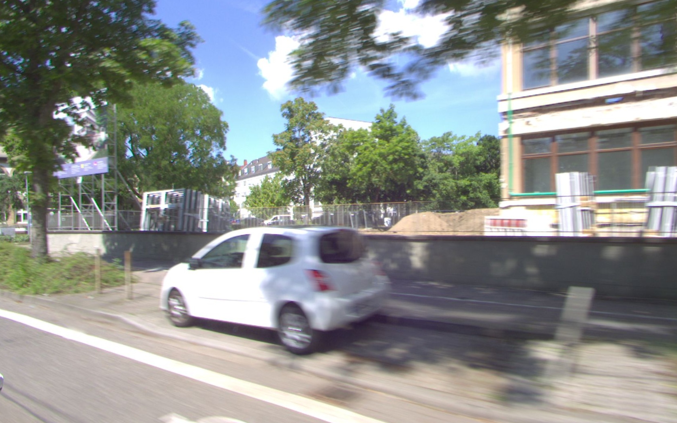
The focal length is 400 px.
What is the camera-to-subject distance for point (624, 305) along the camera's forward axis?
6.09 metres

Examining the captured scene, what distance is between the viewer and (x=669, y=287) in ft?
20.6

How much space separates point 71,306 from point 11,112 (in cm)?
568

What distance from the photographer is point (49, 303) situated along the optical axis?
788cm

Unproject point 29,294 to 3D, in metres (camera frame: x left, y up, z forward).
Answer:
(6.35, -1.65, 8.43)

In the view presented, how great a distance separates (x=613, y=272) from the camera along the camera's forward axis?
672cm

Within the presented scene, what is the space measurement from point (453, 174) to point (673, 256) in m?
63.6

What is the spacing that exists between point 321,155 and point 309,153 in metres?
1.31

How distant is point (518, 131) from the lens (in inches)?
628

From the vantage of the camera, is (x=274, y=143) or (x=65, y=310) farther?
(x=274, y=143)

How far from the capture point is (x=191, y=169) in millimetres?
39989

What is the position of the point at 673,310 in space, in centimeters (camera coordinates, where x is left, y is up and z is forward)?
(-501, -142, 570)

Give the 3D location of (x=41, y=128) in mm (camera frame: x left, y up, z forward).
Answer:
(7082, 1907, 9873)

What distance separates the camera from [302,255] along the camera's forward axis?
4816 mm

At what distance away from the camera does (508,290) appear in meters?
7.51

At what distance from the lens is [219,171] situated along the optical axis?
40.5m

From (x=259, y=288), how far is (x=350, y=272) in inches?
45.3

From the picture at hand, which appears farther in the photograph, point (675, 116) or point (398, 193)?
point (398, 193)

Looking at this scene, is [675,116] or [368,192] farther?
[368,192]

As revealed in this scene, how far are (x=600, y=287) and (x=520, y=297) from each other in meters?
1.41

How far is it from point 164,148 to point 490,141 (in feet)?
177

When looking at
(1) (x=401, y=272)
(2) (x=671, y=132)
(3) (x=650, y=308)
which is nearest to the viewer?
(3) (x=650, y=308)

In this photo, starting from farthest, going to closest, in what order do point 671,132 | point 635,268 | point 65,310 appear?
point 671,132 > point 65,310 > point 635,268
